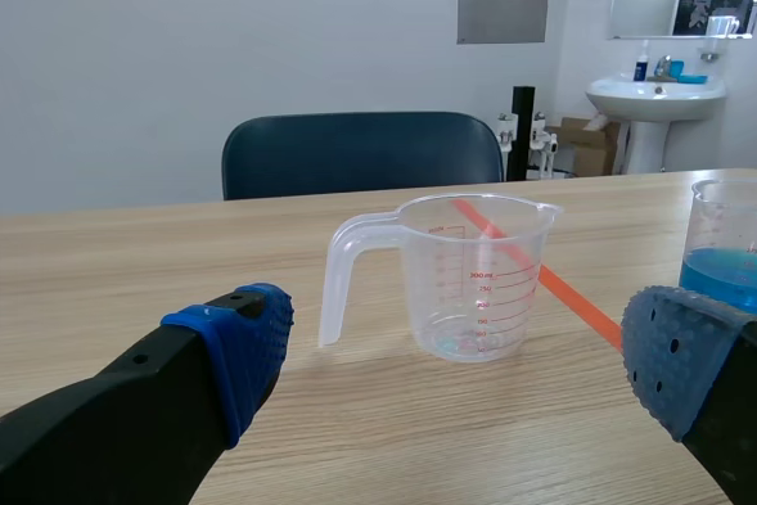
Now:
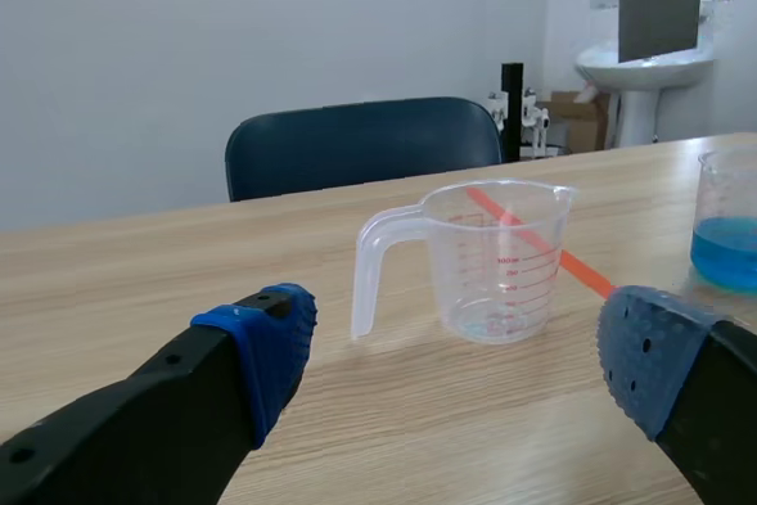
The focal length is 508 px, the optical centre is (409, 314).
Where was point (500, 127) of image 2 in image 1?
[507, 148]
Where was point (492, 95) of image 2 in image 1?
[502, 117]
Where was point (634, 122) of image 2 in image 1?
[642, 153]
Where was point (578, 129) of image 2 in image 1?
[587, 156]
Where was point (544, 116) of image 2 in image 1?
[552, 140]
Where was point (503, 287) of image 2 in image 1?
[480, 303]
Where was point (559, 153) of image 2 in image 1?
[564, 177]
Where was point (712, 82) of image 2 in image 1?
[722, 119]
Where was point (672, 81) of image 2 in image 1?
[682, 115]
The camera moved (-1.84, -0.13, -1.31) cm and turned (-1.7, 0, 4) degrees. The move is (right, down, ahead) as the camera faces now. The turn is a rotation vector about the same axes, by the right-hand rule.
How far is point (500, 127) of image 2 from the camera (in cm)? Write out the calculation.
Match in image 1: (507, 148)
Lens distortion: small
Corrected for the turn = (507, 148) rotated by (1.7, 0, -4) degrees = (496, 125)
Parallax in x = 496 - 500 = -4 px, too small to triangulate
Depth by eye ≈ 194.8 cm
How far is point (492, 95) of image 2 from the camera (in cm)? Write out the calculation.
Match in image 1: (502, 117)
Lens distortion: small
Corrected for the turn = (502, 117) rotated by (1.7, 0, -4) degrees = (488, 93)
Parallax in x = 488 - 492 = -4 px, too small to triangulate
Depth by eye ≈ 192.4 cm
